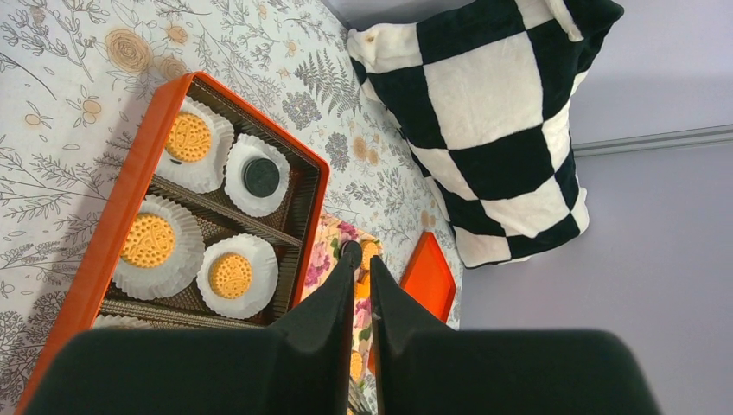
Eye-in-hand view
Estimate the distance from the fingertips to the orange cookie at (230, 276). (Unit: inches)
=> 11.4 inches
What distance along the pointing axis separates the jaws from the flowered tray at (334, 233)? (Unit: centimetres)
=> 25.1 centimetres
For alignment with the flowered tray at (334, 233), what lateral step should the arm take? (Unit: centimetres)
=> left by 4.8 centimetres
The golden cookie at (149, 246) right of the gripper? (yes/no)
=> no
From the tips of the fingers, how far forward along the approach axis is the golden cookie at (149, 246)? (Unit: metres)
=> 0.105 metres
